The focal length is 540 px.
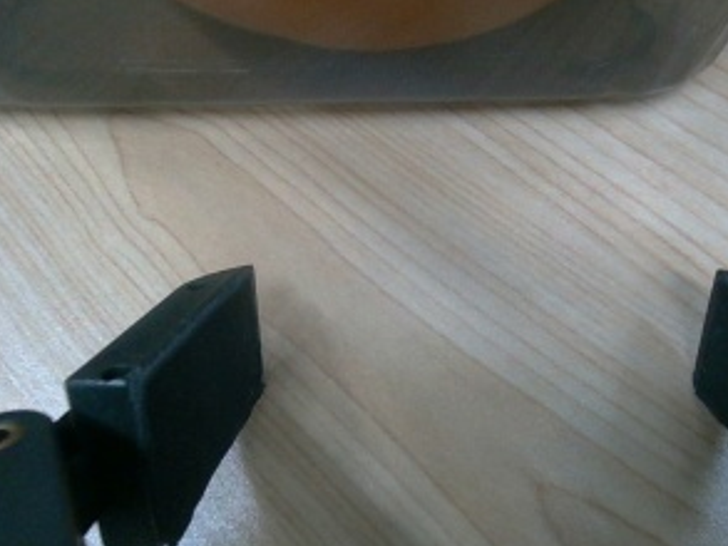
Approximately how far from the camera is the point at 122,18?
0.10 meters

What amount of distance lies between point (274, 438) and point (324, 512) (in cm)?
1.6

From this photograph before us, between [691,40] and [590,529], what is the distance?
94 millimetres

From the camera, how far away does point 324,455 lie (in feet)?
0.32

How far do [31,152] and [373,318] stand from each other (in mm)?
92

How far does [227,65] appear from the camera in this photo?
0.12 metres

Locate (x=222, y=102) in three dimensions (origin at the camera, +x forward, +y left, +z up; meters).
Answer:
(0.129, 0.032, 0.039)

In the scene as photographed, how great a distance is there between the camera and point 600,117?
0.12m

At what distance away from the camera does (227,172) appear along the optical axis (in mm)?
127

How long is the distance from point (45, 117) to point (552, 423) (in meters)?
0.14

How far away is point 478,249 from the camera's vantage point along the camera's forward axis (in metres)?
0.11

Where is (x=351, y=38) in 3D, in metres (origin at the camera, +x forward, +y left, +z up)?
(0.108, 0.002, 0.047)

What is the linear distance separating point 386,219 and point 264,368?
4.0 cm

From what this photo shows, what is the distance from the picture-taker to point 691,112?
0.399 feet

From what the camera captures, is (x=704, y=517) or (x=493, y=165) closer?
(x=704, y=517)

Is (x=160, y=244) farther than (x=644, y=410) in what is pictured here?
Yes

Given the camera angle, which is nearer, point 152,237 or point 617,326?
point 617,326

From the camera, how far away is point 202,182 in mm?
126

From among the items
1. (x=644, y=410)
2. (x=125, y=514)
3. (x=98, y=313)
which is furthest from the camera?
(x=98, y=313)

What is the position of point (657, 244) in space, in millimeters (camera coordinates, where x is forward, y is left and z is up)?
(107, -61, 6)

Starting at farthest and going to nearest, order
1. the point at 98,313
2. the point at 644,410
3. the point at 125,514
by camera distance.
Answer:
the point at 98,313
the point at 644,410
the point at 125,514

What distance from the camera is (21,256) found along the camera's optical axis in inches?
4.80

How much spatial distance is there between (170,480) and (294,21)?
0.07 m
